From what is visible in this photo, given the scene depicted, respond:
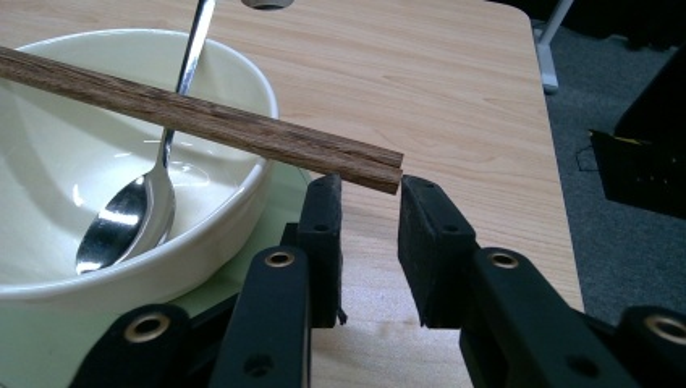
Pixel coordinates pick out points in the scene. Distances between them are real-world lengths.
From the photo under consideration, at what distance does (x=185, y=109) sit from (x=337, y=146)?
4.7 cm

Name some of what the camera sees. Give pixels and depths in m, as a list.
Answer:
- chopsticks (201, 113): 0.103 m

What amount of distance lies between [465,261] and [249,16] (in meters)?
0.309

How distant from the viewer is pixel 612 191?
106.0cm

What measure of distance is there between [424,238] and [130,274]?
0.240ft

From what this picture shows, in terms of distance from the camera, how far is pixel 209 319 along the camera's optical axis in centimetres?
6.5

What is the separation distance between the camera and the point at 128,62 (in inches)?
6.20

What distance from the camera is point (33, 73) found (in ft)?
0.370

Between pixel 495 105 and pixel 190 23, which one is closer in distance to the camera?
pixel 495 105

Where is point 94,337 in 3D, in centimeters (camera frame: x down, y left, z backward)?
(5.6, 9.7, -13.7)

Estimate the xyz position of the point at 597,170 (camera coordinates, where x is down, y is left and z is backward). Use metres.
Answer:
(-0.075, -0.828, -1.131)

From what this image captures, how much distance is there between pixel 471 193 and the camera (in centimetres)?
20.2

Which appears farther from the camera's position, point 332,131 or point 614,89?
point 614,89

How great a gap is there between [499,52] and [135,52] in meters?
0.277

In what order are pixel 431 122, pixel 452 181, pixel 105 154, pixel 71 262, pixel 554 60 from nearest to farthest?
1. pixel 71 262
2. pixel 105 154
3. pixel 452 181
4. pixel 431 122
5. pixel 554 60

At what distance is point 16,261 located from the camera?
127 mm

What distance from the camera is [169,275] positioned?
0.323 ft

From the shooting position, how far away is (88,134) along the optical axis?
6.34 inches
